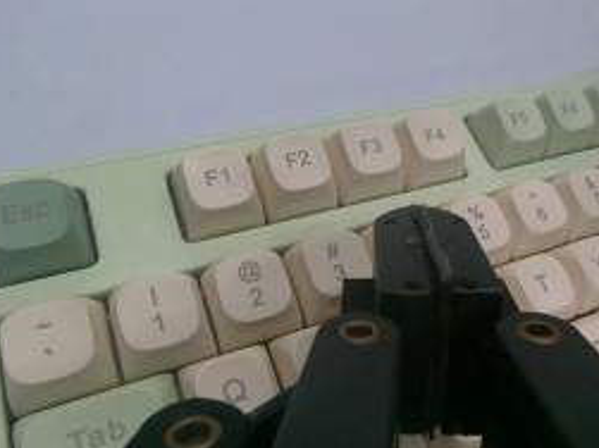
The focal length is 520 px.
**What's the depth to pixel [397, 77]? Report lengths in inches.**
8.1

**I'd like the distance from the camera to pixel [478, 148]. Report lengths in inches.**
5.7

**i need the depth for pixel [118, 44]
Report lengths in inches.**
7.8

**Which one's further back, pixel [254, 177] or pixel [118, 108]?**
pixel [118, 108]

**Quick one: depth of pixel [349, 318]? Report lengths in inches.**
2.9

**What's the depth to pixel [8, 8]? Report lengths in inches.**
8.0

